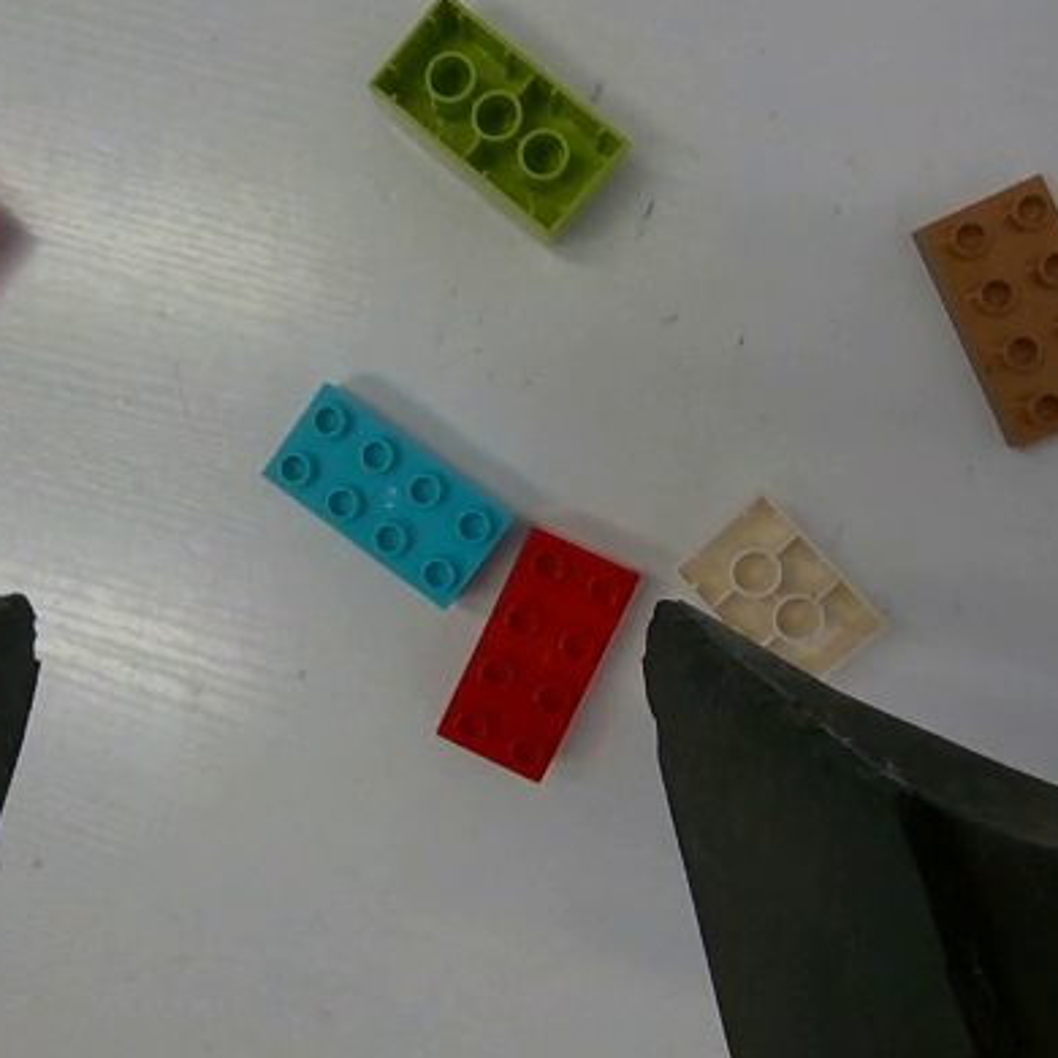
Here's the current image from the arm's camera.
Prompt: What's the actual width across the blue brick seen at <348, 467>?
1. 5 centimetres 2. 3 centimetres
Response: 2. 3 centimetres

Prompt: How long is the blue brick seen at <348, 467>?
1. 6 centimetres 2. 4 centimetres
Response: 1. 6 centimetres

